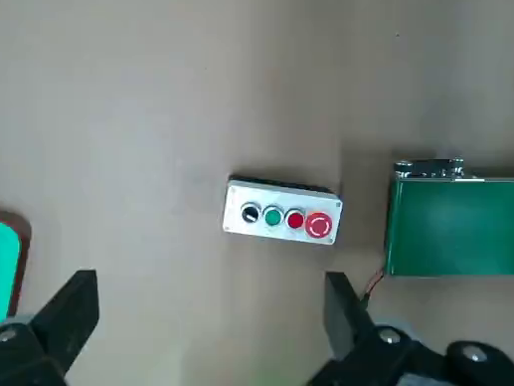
Taking the green button @ (273, 216) as zero, is the gripper's sideways error toward the camera's right or left?

Left.

Is the gripper's right side, from the camera's view, the side facing the red button @ (317, 222)?

Yes.

